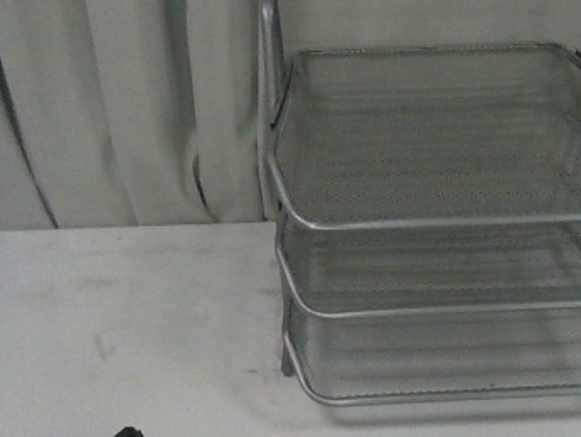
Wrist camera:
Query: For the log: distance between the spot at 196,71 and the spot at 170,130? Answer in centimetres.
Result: 7.5 centimetres
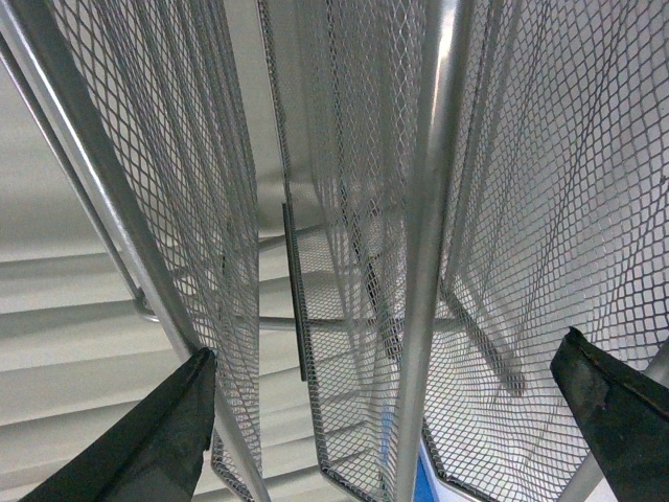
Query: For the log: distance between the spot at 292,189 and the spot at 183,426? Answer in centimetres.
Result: 37.0 centimetres
